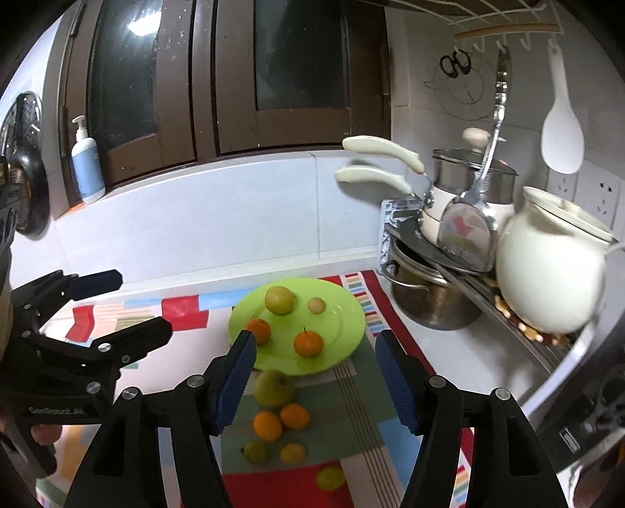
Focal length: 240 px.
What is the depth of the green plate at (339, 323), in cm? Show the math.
Actual span ≈ 21.7 cm
Edge pixels: (228, 327), (365, 327)
Span in the image = 365 - 228 = 137 px
Depth = focal length · actual span / span in the image = 240 · 21.7 / 137 = 38.0 cm
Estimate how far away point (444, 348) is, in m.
0.329
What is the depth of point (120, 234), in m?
0.350
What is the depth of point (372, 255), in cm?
49.9
